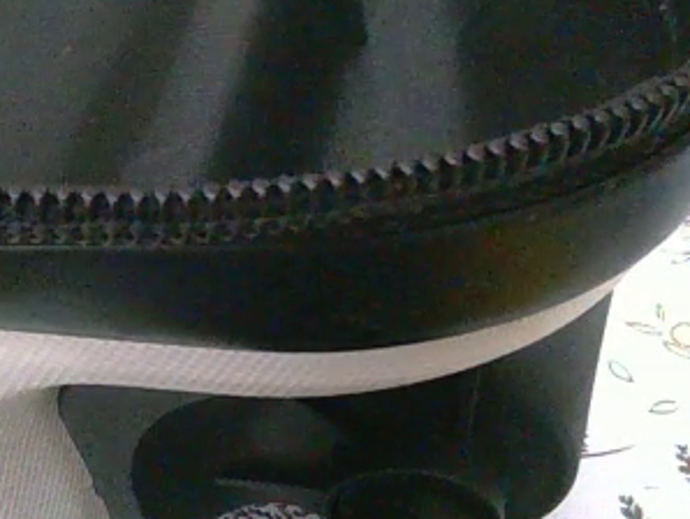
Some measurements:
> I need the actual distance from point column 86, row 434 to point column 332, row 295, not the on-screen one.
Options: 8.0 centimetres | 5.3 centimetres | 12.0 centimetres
5.3 centimetres
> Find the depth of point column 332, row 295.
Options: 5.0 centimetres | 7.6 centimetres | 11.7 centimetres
7.6 centimetres
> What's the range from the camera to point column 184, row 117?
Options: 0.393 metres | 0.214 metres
0.214 metres
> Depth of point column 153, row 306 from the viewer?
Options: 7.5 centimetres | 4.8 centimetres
7.5 centimetres
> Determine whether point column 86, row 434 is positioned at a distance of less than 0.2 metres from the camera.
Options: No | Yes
Yes
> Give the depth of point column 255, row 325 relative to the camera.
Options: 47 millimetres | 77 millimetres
77 millimetres
